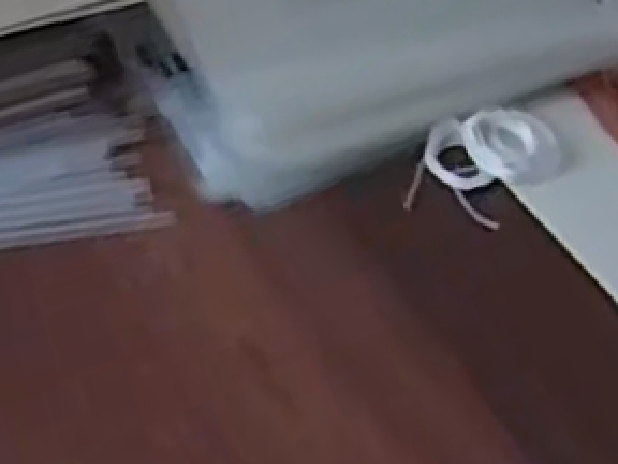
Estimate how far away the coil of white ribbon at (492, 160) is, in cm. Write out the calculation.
Edge pixels: (416, 167), (562, 167)
Physical span ≈ 6.3 cm
Apparent span = 562 - 416 = 146 px
Focal length ≈ 1200 px
Depth = focal length * physical span / apparent span = 1200 * 6.3 / 146 = 51.8 cm
